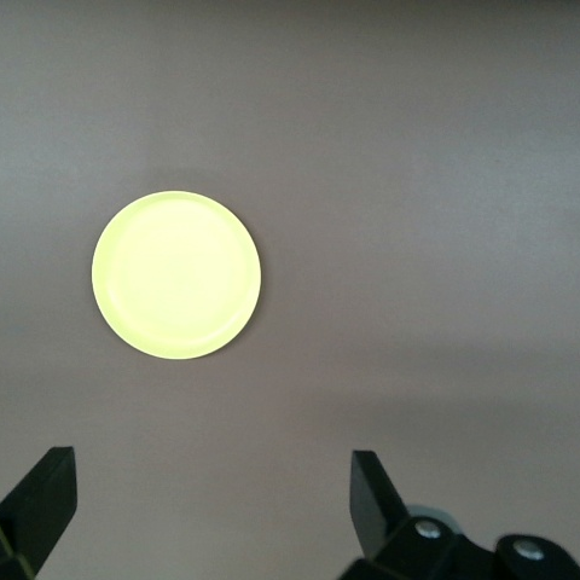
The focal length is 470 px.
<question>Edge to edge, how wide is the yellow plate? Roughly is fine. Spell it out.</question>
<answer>nineteen centimetres</answer>
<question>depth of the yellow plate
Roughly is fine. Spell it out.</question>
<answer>fifty-three centimetres</answer>
